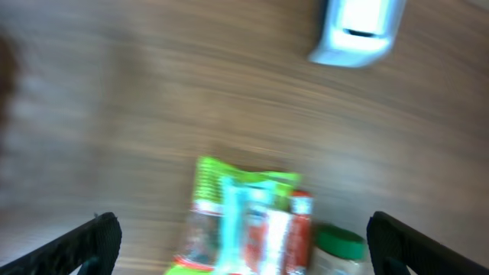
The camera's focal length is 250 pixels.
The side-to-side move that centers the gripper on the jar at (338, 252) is 5.0 in right.
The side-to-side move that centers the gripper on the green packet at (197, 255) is 2.4 in left.
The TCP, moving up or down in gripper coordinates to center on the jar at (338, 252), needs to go 8.4 in down.
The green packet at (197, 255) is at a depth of 12.5 in.
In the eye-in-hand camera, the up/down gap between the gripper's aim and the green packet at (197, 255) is 8.0 in down.
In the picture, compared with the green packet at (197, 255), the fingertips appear higher.
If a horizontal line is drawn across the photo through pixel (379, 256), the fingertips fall above it.
